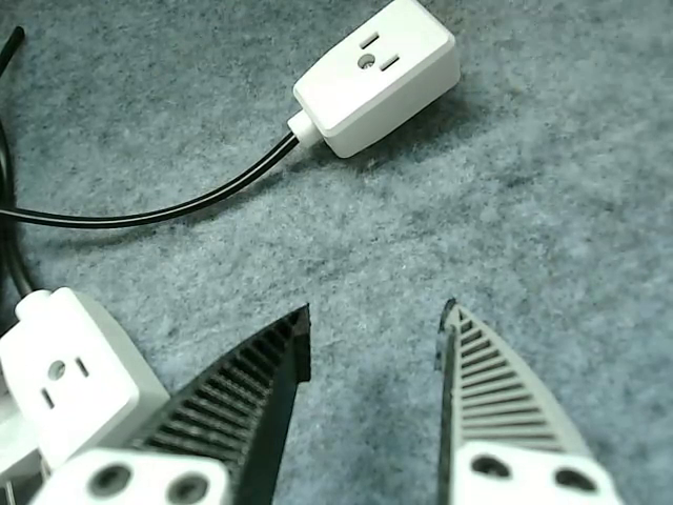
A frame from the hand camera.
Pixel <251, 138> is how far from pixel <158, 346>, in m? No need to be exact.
0.08 m
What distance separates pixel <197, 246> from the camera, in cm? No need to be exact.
16 cm
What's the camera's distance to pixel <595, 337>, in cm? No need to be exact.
13 cm
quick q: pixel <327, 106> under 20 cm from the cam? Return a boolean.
true
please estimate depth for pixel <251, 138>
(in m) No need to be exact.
0.17 m
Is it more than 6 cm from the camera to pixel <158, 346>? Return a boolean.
true
